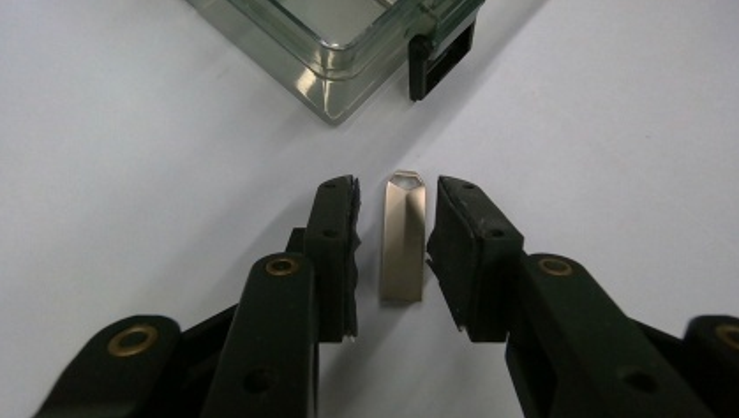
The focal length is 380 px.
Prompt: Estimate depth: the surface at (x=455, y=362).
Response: ~10.7 centimeters

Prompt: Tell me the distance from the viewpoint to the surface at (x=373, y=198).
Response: ~11.6 centimeters

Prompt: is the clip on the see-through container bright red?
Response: no, the clip on the see-through container is black.

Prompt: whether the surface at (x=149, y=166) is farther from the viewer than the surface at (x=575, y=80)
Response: No

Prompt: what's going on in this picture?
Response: a dark gripper has its two fingers on either side of a small shiny metal piece on a white surface, with part of a clear container behind it.

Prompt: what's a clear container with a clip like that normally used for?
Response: storing things, often food

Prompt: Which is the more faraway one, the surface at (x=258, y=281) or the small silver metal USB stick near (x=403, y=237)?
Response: The small silver metal USB stick near (x=403, y=237)

